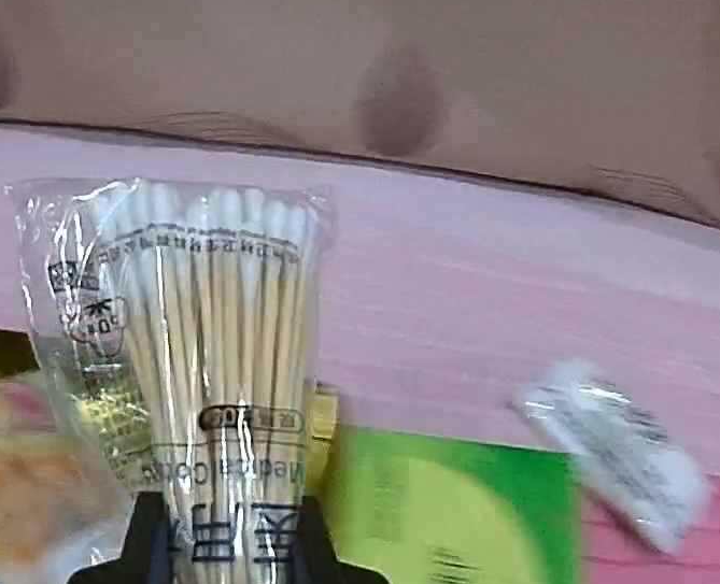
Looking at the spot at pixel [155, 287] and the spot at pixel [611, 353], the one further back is the spot at pixel [611, 353].
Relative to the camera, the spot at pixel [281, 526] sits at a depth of 11 centimetres.
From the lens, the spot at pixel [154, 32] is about 40 centimetres away.
